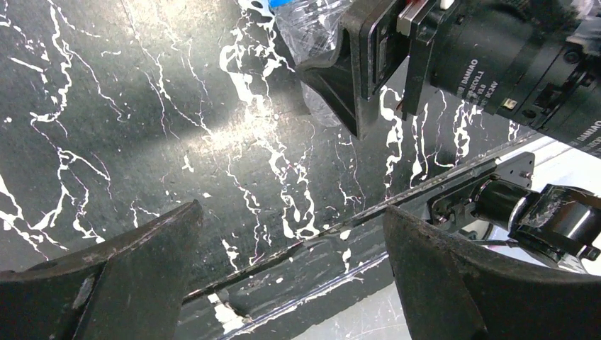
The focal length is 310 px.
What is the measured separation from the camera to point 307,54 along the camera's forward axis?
0.889 ft

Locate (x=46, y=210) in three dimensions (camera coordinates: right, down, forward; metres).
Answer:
(-0.197, 0.029, 0.240)

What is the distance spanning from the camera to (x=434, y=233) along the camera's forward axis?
101mm

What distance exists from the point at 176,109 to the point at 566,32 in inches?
9.74

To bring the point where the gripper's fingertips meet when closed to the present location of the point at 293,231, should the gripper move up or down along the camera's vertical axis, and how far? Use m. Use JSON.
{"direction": "down", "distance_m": 0.046}

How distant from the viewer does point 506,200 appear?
39.9cm

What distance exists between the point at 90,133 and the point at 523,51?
0.280 metres

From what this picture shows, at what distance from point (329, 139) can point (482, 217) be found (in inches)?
10.91

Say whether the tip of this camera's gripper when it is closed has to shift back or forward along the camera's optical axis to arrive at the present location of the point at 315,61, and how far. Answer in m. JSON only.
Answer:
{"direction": "forward", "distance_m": 0.057}

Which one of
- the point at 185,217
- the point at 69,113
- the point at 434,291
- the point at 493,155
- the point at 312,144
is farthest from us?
the point at 493,155

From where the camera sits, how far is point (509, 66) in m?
0.140

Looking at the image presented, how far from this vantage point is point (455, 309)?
0.081m

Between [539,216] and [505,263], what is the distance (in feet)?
1.191

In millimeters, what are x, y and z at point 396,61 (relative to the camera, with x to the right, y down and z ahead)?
(55, -60, 166)

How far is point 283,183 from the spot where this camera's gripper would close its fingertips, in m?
0.165

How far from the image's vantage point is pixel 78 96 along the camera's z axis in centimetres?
22.4

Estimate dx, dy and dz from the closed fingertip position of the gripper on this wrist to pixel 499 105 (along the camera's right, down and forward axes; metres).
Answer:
(0.105, -0.053, 0.003)

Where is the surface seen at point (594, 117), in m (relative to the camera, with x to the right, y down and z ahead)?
(0.129, -0.024, 0.130)

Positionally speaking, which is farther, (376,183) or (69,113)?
(376,183)

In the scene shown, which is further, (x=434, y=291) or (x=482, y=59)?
(x=482, y=59)

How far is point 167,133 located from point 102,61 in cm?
6.9

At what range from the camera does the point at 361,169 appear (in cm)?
34.6

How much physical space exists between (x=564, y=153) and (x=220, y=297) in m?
0.576

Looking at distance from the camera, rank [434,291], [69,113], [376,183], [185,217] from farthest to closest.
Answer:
[376,183], [69,113], [185,217], [434,291]

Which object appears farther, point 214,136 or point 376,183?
point 376,183

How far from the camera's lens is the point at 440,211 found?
0.416m

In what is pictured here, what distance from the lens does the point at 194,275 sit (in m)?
0.309
